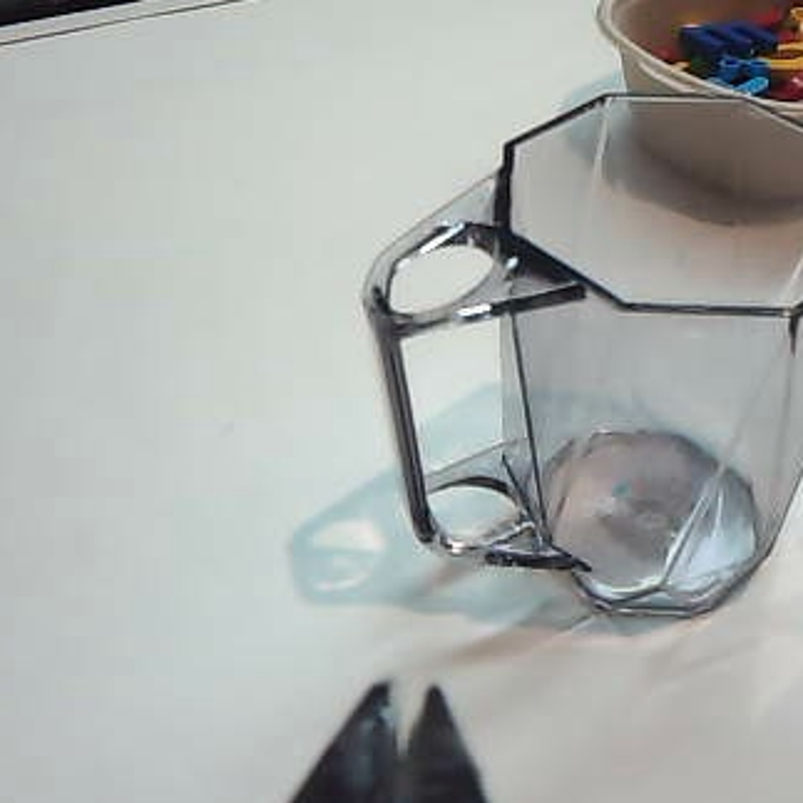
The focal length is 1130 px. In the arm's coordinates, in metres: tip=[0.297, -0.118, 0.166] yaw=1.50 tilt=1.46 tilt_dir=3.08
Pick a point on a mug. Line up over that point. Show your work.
Mug: pixel (682, 252)
Spot straight below the gripper: below the picture
Gap right in the picture ≈ 0.045 m
Gap up in the picture ≈ 0.171 m
Picture right, in the arm's axes = (cos(yaw), sin(yaw)) = (cos(1.50), sin(1.50)) = (0.071, 0.997)
Picture up, in the arm's axes = (-sin(yaw), cos(yaw)) = (-0.997, 0.071)
Move = gap right · picture right + gap up · picture up = 0.045 · (0.071, 0.997) + 0.171 · (-0.997, 0.071) = (-0.167, 0.057) m
Target = tip + move = (0.297, -0.118) + (-0.167, 0.057) = (0.130, -0.061) m
Distance to move = √((-0.167)² + 0.057²) = 0.176 m
Lined up to begin with (within 0.02 m)? 0.176 ≥ 0.02, so no
